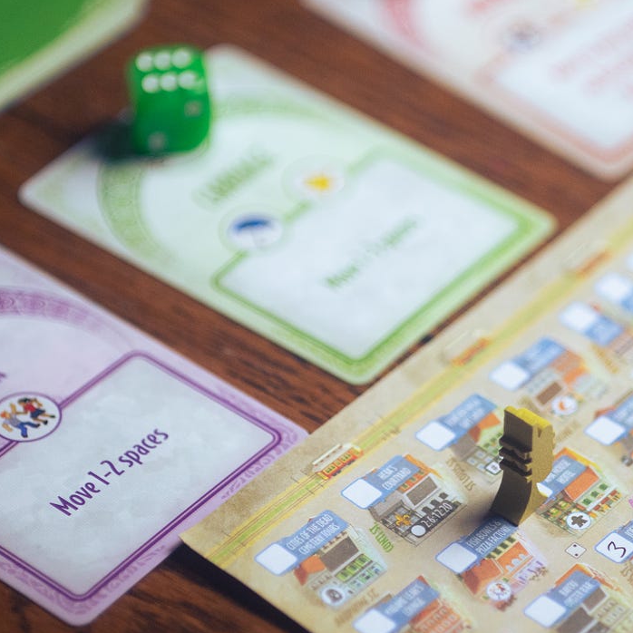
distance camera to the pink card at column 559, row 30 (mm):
518
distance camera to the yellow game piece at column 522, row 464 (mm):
419
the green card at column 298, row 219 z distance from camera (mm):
479
